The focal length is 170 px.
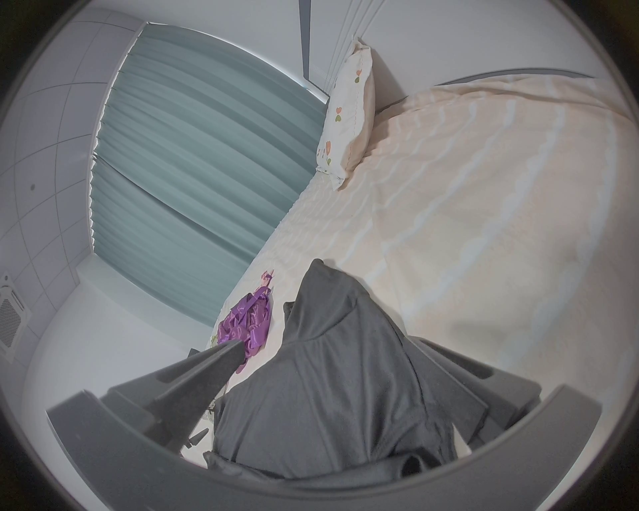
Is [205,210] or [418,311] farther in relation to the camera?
[205,210]

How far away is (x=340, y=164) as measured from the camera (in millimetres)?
453

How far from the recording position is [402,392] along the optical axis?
102 millimetres

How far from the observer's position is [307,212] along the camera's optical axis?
2.225 feet

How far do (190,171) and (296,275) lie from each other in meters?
1.604

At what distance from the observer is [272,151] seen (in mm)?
1294

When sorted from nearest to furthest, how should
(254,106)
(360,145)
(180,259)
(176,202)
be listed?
(360,145)
(254,106)
(176,202)
(180,259)

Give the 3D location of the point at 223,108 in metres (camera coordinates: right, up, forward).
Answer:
(-0.774, 1.196, 1.014)

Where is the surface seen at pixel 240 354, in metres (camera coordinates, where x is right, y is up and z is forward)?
(-0.044, -0.055, 0.083)

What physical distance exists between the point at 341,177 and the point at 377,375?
0.474 metres

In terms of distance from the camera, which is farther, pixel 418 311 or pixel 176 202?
pixel 176 202

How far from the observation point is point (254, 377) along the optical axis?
0.302 metres

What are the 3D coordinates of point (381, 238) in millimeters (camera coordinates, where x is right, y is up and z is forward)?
(84, 23, 225)

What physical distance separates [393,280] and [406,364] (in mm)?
87

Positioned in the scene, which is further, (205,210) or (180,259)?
(180,259)

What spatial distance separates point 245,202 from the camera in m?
1.502

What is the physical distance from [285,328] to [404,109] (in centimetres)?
62.0

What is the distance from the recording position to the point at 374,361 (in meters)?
0.138

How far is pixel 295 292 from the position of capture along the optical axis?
0.366 metres

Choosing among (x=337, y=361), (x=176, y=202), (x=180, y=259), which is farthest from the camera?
(x=180, y=259)

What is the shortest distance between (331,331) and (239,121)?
5.378ft

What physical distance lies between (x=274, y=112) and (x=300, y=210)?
1019 millimetres

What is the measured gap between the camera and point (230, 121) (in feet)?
3.582
